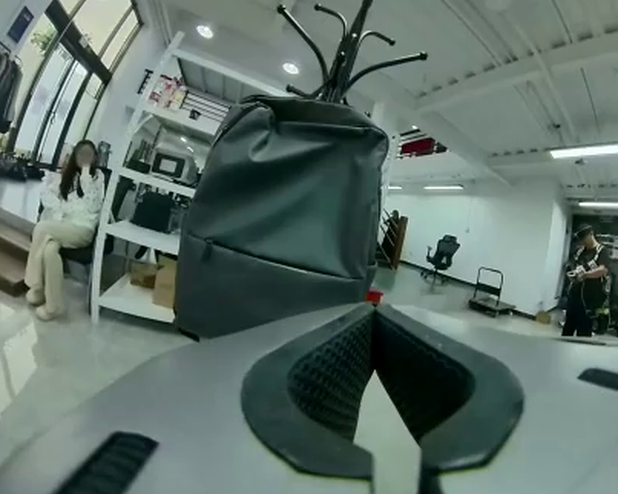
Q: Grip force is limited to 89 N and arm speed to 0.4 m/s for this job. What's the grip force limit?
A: 89 N
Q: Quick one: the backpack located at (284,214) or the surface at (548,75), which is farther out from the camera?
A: The surface at (548,75).
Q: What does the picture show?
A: A gripper's dark, textured jaws point toward an upright dark backpack in a bright indoor room.
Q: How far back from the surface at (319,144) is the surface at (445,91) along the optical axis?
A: ~153 centimeters.
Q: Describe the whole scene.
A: A wide-angle view looks over a gripper toward a dark backpack, with a black coat stand rising behind it. A person in light clothes sits on the left near a white shelving unit, and someone in dark clothes stands on the right. The room has white walls, ceiling lights and an office chair in the background.
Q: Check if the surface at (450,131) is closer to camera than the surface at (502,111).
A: No.
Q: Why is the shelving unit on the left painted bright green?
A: It isn't green; the shelving unit is white.
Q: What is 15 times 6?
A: 15 times 6 is 90.
